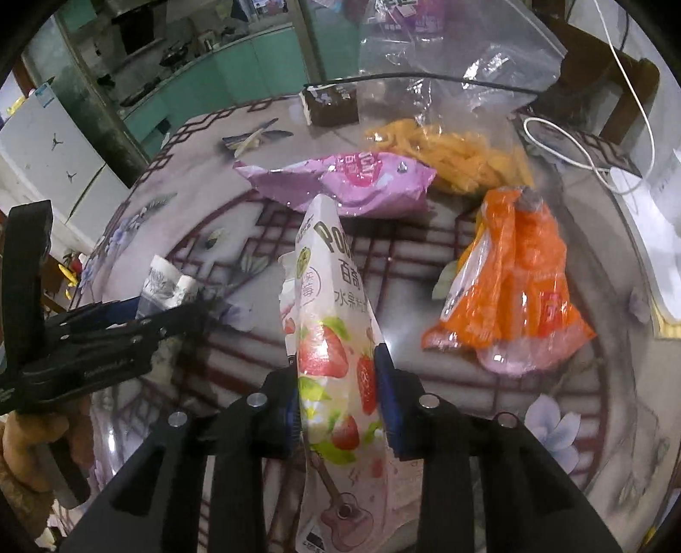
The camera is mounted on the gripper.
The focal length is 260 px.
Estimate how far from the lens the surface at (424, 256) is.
7.2 in.
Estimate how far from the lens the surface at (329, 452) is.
2.9 in.
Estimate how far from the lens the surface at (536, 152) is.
8.7 in.
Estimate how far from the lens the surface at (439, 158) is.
7.3 in.
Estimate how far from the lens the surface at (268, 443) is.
2.4 in.
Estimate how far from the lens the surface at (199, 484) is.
2.0 in.
